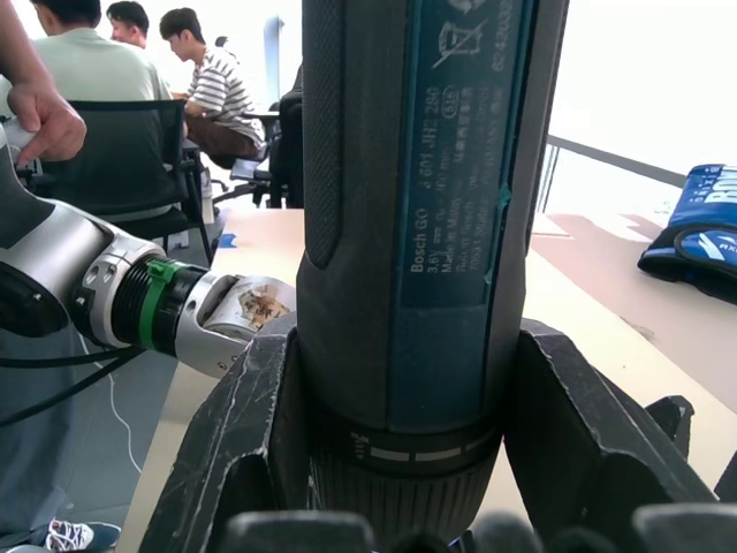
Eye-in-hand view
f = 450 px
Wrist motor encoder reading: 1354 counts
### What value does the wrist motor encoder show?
1354 counts

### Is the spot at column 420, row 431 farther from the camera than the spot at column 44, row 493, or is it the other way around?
The spot at column 44, row 493

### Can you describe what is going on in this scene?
A black gripper holds a dark Bosch tool upright above a light wooden table. A silver robot arm with a green strap is on the left, with someone's hand resting near it, and a blue item lies on the right. People sit on office chairs in the bright background.

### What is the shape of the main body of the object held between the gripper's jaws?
Roughly cylindrical

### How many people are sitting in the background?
Three people are sitting in the background.

